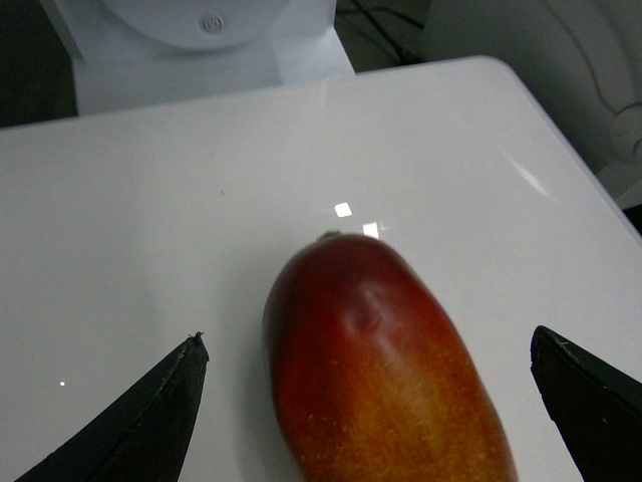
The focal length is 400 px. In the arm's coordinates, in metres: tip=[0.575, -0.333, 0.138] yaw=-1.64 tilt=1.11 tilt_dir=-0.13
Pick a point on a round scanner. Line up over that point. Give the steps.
Round scanner: pixel (186, 24)
Going straight down, the gripper lands at: (363, 347)
Offset right in the picture: about -0.089 m
Offset up in the picture: about 0.211 m
Picture right, in the arm's axes = (cos(yaw), sin(yaw)) = (cos(-1.64), sin(-1.64)) = (-0.069, -0.998)
Picture up, in the arm's axes = (-sin(yaw), cos(yaw)) = (0.998, -0.069)
Move = offset right * picture right + offset up * picture up = -0.089 * (-0.069, -0.998) + 0.211 * (0.998, -0.069) = (0.217, 0.074) m
New position = tip + move = (0.575, -0.333) + (0.217, 0.074) = (0.792, -0.259) m
Distance to move = sqrt(0.217^2 + 0.074^2) = 0.229 m
Lined up already (within 0.02 m)? 0.229 >= 0.02, so no
